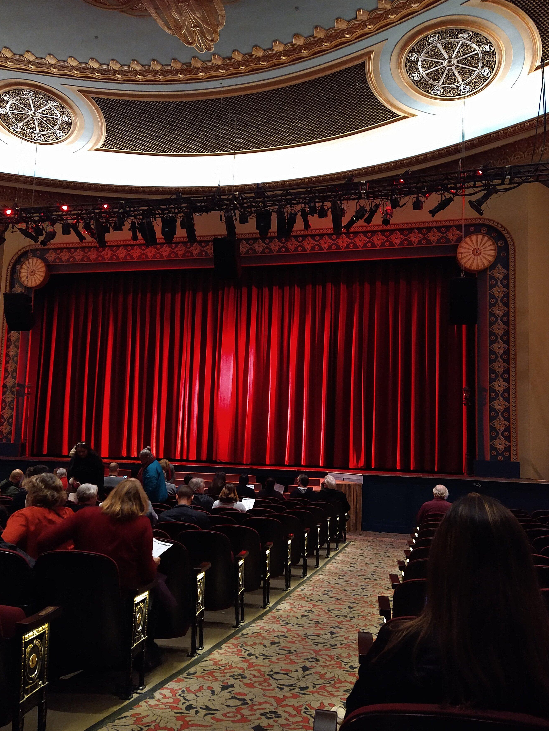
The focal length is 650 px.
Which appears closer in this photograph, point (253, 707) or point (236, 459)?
point (253, 707)

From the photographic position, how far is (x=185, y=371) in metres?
14.3

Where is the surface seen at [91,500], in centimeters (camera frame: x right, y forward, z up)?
(-129, 456, -96)

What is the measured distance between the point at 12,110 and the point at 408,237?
26.3 ft

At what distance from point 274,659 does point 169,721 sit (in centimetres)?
110

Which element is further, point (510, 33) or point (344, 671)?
point (510, 33)

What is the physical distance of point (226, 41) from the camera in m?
10.4

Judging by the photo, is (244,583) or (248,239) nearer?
(244,583)

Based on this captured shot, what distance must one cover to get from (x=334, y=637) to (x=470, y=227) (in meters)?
9.14

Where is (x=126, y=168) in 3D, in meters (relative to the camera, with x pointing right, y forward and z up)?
(-3.18, 14.02, 4.25)

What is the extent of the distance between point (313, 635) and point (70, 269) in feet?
37.2

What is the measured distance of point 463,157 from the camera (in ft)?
37.9

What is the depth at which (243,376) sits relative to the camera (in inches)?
551

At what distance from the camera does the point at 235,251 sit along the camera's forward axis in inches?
458

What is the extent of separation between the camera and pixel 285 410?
1355 centimetres

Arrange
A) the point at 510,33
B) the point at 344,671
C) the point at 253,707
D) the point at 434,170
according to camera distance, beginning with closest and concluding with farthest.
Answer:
the point at 253,707 → the point at 344,671 → the point at 510,33 → the point at 434,170

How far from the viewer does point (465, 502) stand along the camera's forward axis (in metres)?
1.39

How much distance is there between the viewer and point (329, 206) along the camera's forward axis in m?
12.8

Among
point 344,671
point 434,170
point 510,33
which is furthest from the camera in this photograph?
point 434,170

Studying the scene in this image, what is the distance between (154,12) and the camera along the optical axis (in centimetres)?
918

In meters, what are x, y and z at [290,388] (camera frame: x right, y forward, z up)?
(0.33, 13.58, -0.49)

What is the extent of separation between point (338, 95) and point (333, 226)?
2.25m

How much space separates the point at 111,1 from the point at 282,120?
3.88 m
